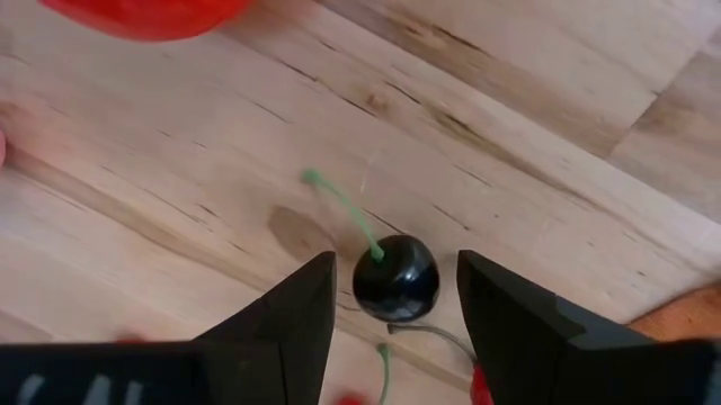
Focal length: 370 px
> How far back from the lens is the dark cherry located at 395,278 in centimetres?
10.4
> check: width of the dark cherry located at 395,278 < 1.1 centimeters? Yes or no?
no
